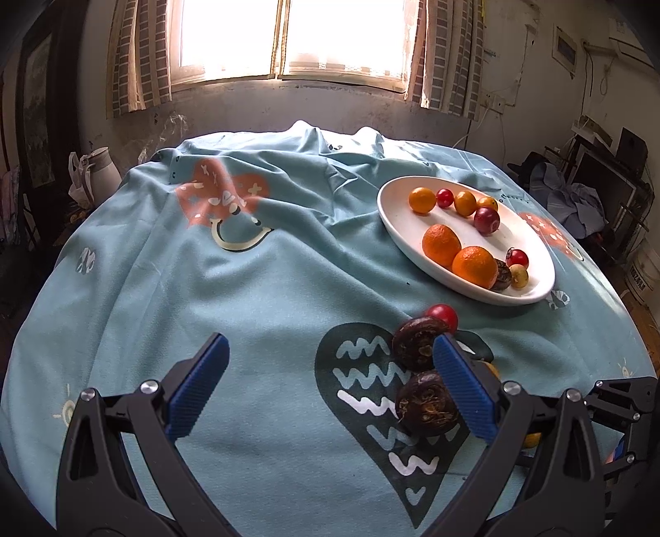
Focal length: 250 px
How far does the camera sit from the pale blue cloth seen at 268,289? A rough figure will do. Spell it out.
two hundred seventeen millimetres
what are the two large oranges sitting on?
the white plate
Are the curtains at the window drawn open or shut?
The curtains are drawn open to the sides.
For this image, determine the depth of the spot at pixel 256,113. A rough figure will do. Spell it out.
nine hundred twelve millimetres
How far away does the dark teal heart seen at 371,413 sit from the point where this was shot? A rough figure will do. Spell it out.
one hundred forty-four millimetres
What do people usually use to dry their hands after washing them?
a towel
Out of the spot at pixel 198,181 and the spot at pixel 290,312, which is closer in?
the spot at pixel 290,312
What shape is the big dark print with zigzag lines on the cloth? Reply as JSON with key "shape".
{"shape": "heart"}
